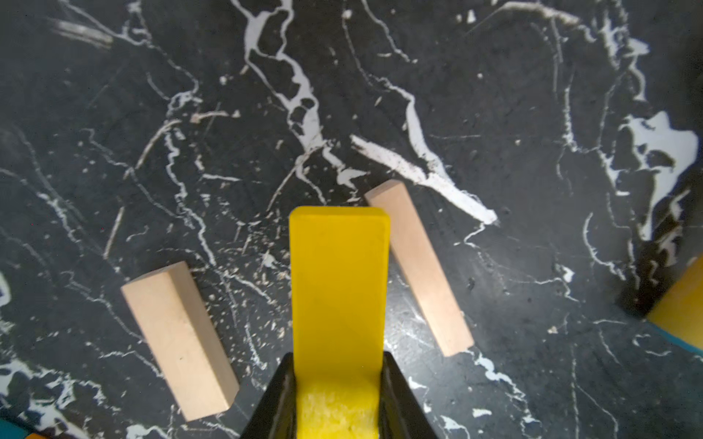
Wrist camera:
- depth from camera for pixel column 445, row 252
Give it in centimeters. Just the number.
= 12.7
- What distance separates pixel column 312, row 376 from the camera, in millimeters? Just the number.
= 75
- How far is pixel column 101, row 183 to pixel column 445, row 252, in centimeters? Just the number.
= 17.7
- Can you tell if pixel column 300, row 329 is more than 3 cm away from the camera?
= yes
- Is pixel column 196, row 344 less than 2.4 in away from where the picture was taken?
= no
